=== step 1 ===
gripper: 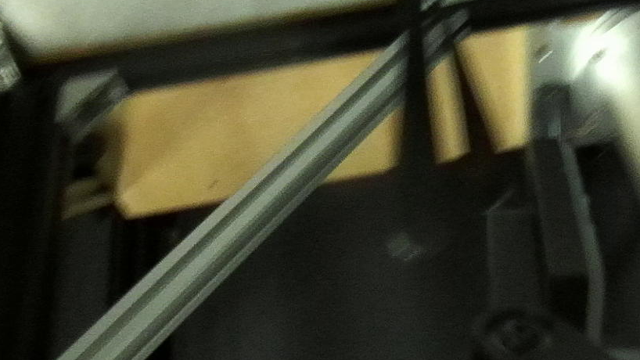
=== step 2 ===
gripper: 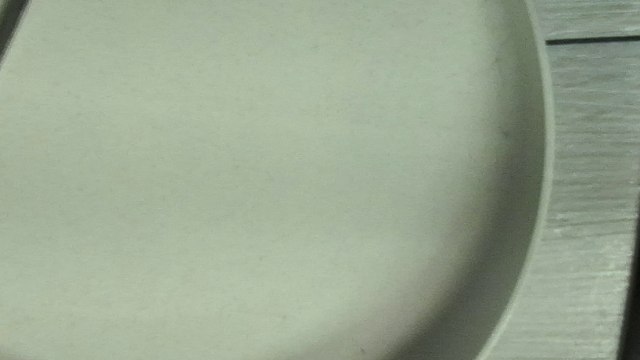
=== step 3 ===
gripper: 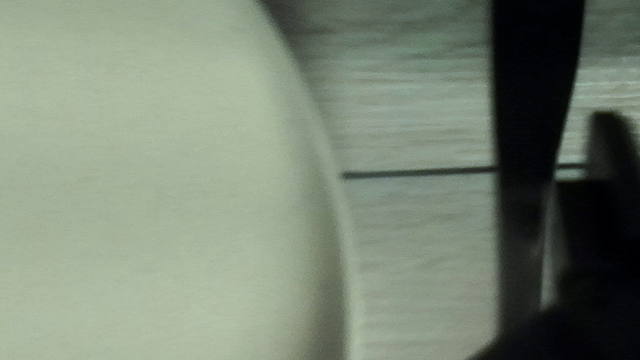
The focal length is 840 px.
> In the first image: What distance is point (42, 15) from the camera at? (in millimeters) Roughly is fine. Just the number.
483
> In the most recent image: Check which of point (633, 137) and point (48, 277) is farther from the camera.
point (48, 277)
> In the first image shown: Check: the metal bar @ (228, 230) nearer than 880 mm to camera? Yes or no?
yes
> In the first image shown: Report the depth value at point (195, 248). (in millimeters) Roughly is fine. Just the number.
410
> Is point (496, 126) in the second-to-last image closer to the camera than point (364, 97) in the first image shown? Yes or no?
yes
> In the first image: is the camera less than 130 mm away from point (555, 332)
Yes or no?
yes
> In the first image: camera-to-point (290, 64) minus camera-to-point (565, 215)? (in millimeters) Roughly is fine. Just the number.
376
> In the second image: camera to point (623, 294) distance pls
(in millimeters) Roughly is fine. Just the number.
262
